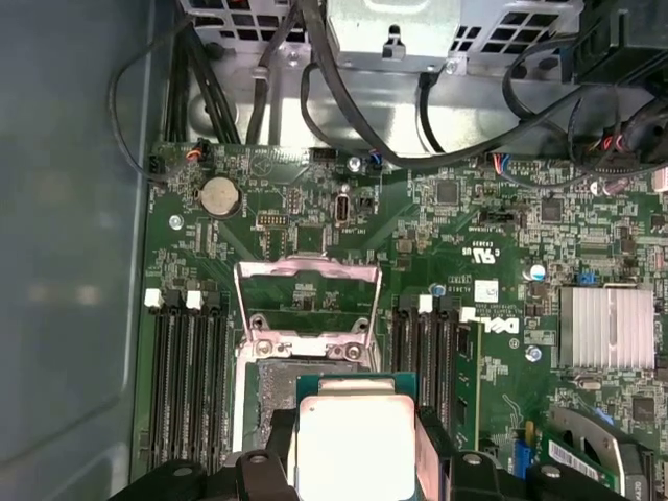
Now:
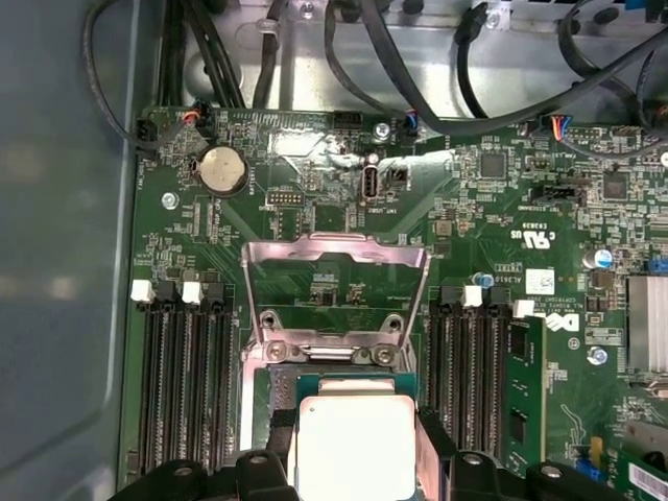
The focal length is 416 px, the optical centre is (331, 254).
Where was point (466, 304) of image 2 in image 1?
[420, 310]
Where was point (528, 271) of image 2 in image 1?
[477, 282]
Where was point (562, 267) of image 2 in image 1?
[504, 279]
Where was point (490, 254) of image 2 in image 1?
[444, 267]
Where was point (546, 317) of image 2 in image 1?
[490, 321]
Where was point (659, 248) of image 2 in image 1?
[587, 263]
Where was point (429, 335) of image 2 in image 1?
[392, 336]
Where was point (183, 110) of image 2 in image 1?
[187, 145]
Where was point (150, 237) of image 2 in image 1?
[159, 252]
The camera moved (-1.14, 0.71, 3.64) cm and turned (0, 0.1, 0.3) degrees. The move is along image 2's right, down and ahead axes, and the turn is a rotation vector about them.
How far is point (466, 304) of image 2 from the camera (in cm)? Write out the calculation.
Match in image 1: (420, 310)
Lens distortion: small
Without the rotation = (420, 310) rotated by (0, -0.1, -0.3) degrees = (420, 310)
Shift in x = 420 - 466 = -46 px
Pixels from centre = 420 - 331 = 89 px
Depth = (focal length × move right - pixels from centre × move ahead) / shift = (416 × (-1.14) - 89 × 3.64) / (-46) = (-474.24 - 323.96) / (-46) = -798.2 / (-46) = 17.4 cm
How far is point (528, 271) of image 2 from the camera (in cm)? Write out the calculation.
Match in image 1: (477, 282)
Lens distortion: small
Without the rotation = (477, 282) rotated by (0, -0.1, -0.3) degrees = (476, 281)
Shift in x = 476 - 528 = -52 px
Pixels from centre = 476 - 331 = 145 px
Depth = (focal length × move right - pixels from centre × move ahead) / shift = (416 × (-1.14) - 145 × 3.64) / (-52) = (-474.24 - 527.8) / (-52) = -1002.04 / (-52) = 19.3 cm
